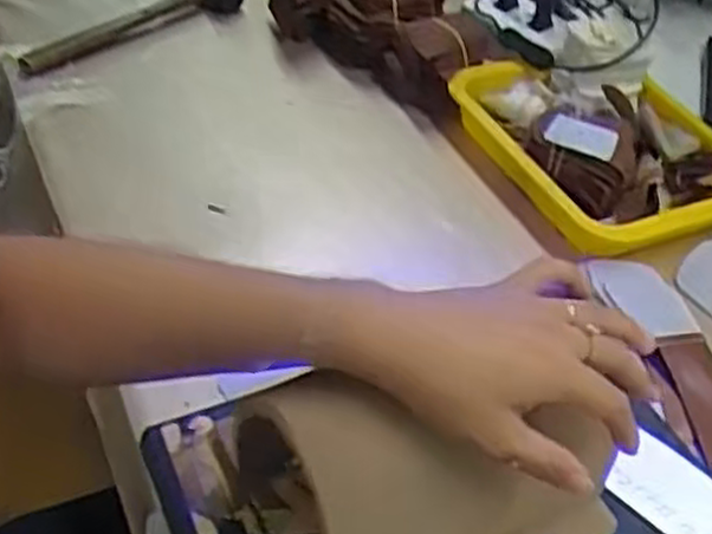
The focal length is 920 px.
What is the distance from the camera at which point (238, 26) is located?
36.87 inches

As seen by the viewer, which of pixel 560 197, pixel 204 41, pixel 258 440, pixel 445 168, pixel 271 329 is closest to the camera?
pixel 271 329

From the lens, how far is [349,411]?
416 mm

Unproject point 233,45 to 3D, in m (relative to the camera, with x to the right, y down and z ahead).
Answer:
(-0.123, -0.223, 0.919)

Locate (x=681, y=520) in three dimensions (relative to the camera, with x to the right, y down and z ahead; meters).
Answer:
(0.190, 0.148, 0.536)

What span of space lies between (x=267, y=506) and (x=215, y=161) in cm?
37.3

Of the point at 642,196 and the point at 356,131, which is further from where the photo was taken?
the point at 356,131

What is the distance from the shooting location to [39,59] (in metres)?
0.849

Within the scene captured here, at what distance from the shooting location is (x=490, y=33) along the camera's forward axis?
90.2 cm

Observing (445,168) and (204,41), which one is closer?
(445,168)

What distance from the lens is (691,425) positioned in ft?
2.018

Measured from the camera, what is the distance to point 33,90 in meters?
0.827

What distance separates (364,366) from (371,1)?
22.47 inches

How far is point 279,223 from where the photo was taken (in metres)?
0.784

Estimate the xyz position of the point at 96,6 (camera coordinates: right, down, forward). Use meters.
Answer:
(-0.267, -0.269, 0.943)

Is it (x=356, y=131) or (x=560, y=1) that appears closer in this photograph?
(x=356, y=131)

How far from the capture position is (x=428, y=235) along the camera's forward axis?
747mm

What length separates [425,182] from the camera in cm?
78.8

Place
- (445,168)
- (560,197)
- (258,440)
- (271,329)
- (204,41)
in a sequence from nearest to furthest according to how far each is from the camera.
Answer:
1. (271,329)
2. (258,440)
3. (560,197)
4. (445,168)
5. (204,41)

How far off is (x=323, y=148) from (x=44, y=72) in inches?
10.58

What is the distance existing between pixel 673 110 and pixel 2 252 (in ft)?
2.056

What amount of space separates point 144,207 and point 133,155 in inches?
2.10

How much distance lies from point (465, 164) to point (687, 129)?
214mm
